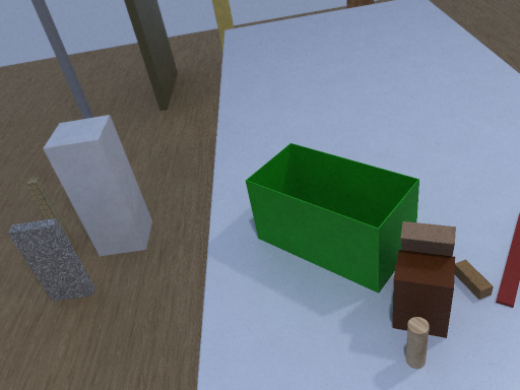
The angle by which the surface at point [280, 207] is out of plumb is 0°.
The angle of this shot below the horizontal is 37°.
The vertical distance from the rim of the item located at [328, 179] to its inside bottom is 0.13 metres.
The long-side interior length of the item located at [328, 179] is 0.24 metres.
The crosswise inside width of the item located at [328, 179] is 0.12 metres.
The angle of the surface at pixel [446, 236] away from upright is 69°.
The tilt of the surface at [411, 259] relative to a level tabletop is 0°.
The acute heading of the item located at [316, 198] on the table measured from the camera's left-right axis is 39°.
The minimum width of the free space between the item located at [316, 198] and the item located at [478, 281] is 0.07 metres.
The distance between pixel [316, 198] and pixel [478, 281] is 0.31 metres.
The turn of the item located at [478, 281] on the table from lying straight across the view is 71°.
